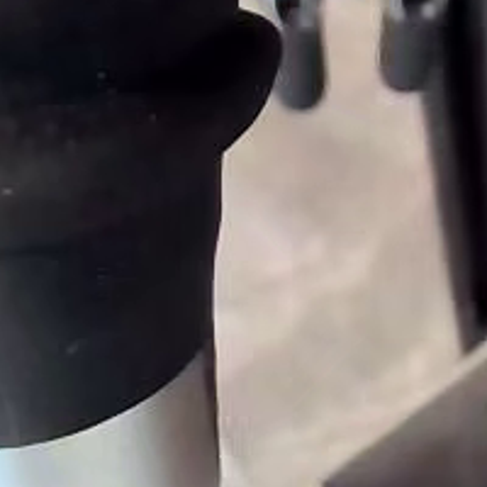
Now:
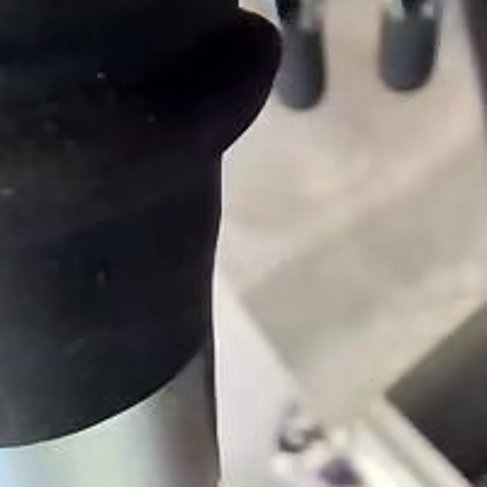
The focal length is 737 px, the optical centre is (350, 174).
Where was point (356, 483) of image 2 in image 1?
out of view
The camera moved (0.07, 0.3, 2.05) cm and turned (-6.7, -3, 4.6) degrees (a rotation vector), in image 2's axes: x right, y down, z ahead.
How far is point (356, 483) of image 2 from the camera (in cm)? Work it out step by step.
Match in image 1: out of view, so can't triangulate
Depth ≈ 110.1 cm
